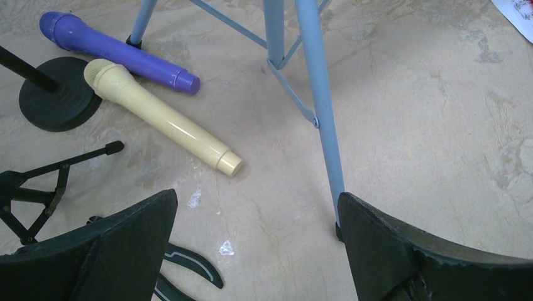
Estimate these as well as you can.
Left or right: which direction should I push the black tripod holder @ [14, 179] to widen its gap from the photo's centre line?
left
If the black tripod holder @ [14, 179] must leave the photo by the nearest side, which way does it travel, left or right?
left
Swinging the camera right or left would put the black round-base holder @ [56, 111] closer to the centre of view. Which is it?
left
